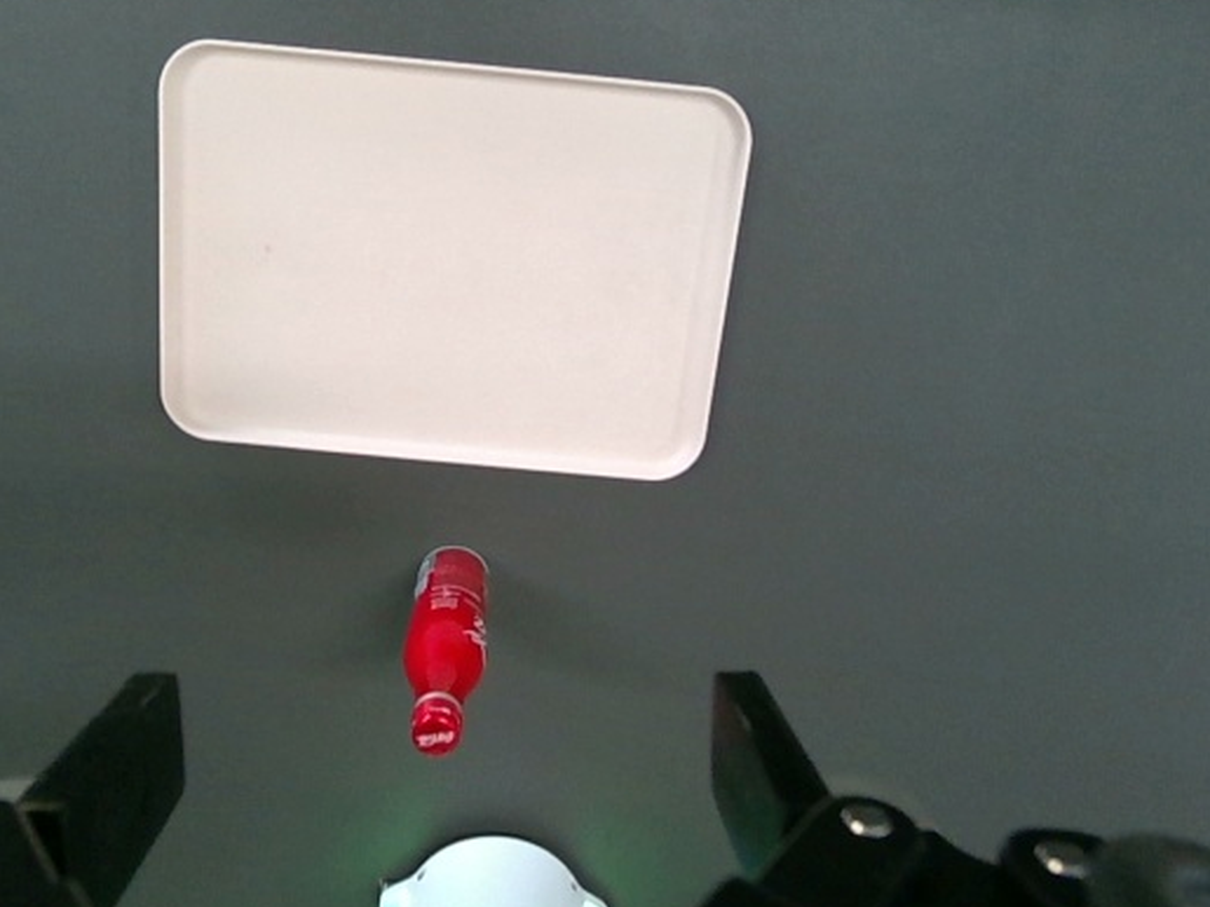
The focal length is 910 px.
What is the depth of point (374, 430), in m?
0.642
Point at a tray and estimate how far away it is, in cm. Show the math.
Pixel: (453, 258)
Endpoints: (159, 235), (727, 288)
Size in pixels = √((727 - 159)² + (288 - 235)²) = 570 px
True size ≈ 38.4 cm
Distance = focal length · true size / size in pixels = 910 · 38.4 / 570 = 61.3 cm
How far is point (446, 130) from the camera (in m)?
0.587
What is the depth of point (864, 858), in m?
0.088
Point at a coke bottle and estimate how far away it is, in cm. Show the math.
Pixel: (442, 645)
Endpoints: (404, 651), (486, 651)
Size in pixels = 486 - 404 = 82 px
True size ≈ 5.1 cm
Distance = focal length · true size / size in pixels = 910 · 5.1 / 82 = 56.6 cm
